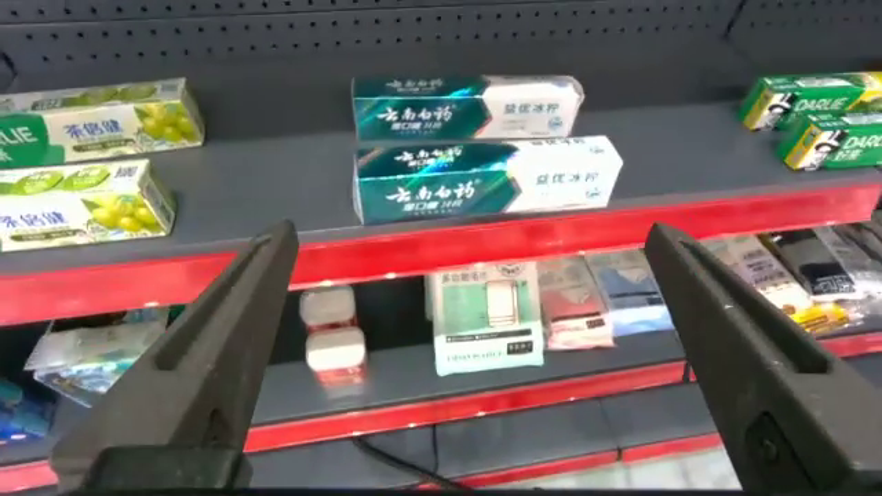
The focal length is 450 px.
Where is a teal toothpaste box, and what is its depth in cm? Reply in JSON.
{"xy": [478, 108], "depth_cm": 42.2}
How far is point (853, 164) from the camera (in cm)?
42.8
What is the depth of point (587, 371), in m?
0.730
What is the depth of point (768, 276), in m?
0.779
